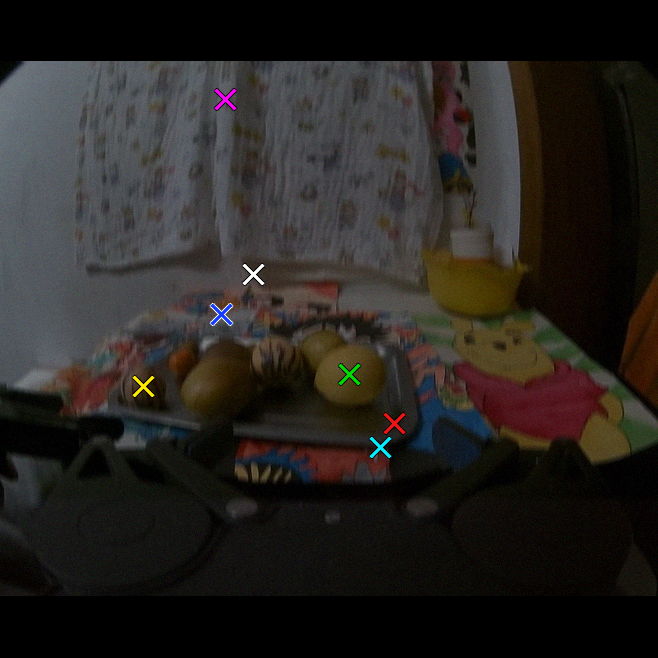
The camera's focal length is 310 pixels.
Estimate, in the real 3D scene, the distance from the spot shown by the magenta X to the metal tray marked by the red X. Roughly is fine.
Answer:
~68 cm
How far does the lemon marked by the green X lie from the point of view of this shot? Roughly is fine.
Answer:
~26 cm
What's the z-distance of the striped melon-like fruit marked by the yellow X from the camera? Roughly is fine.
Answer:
~25 cm
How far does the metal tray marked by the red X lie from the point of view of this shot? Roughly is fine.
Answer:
~24 cm
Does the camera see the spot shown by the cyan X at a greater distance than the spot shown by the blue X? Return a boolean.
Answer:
false
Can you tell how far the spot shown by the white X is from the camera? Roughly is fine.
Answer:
~65 cm
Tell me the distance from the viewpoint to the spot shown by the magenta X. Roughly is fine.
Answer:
~46 cm
